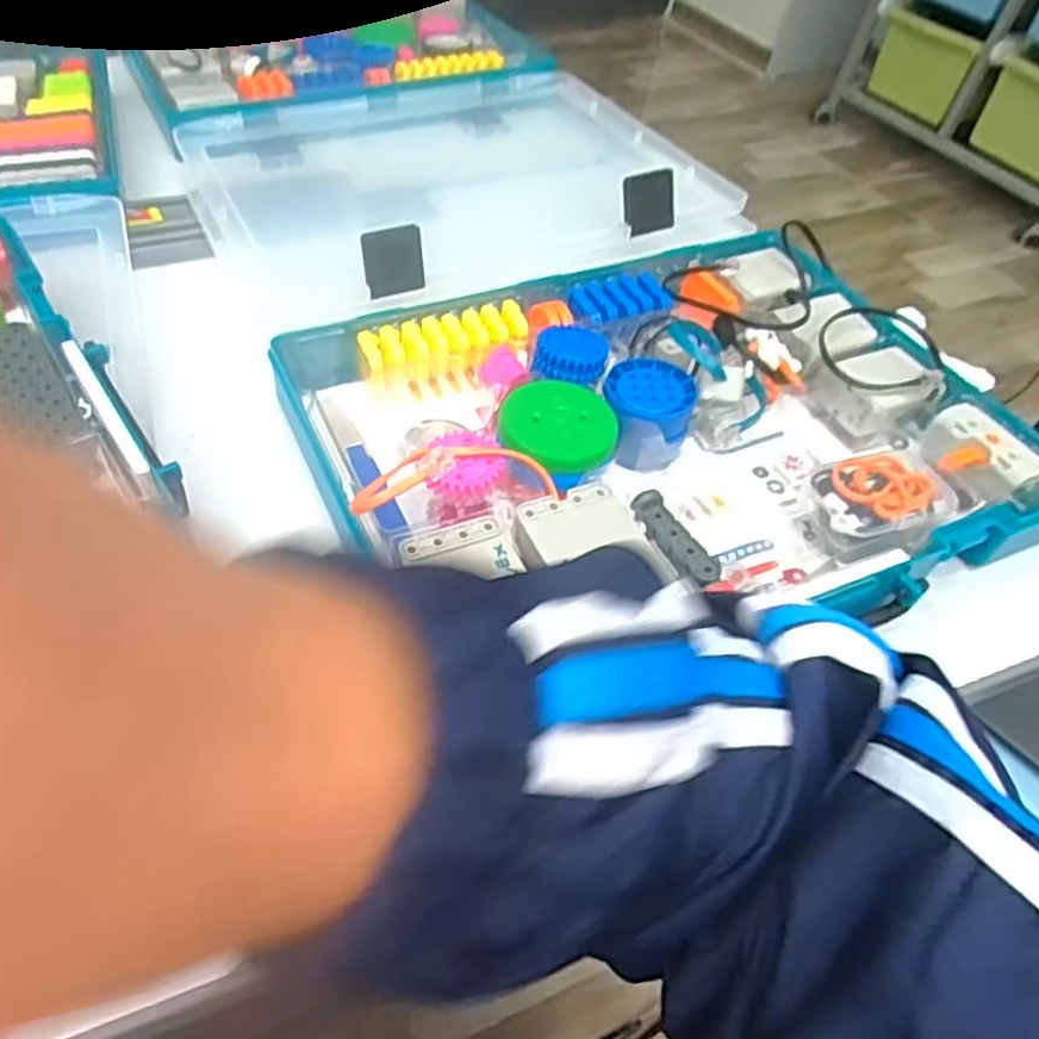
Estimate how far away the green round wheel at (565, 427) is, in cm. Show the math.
Edge pixels: (496, 427), (619, 427)
Physical size ≈ 6.3 cm
Size in pixels = 619 - 496 = 123 px
Focal length ≈ 780 px
Depth = focal length × physical size / size in pixels = 780 × 6.3 / 123 = 40.0 cm
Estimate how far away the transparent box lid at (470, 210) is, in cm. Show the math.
Edge pixels: (243, 305), (741, 187)
Physical size ≈ 39.2 cm
Size in pixels = √((741 - 243)² + (305 - 187)²) = 512 px
Depth = focal length × physical size / size in pixels = 780 × 39.2 / 512 = 59.7 cm
